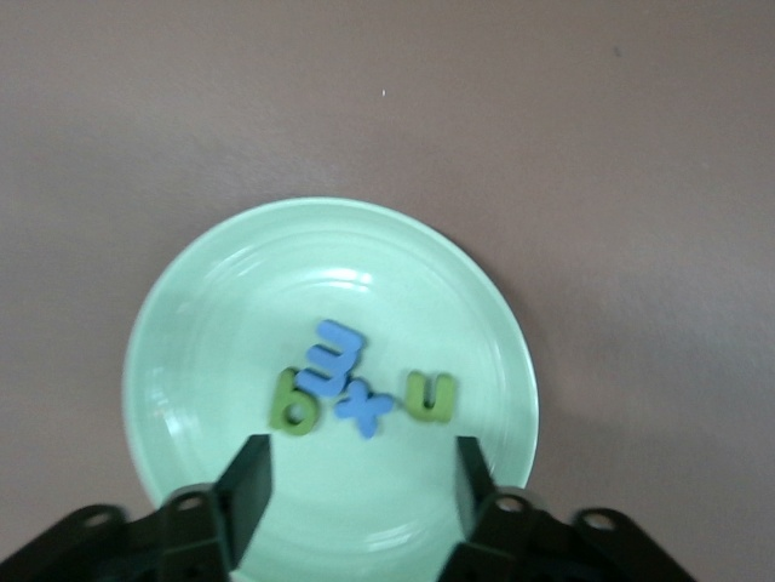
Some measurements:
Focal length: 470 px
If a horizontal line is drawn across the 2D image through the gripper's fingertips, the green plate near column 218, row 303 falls above it.
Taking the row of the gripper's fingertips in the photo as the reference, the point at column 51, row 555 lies below it.
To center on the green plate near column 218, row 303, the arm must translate left.
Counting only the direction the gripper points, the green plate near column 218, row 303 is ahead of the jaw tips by 8.0 cm.
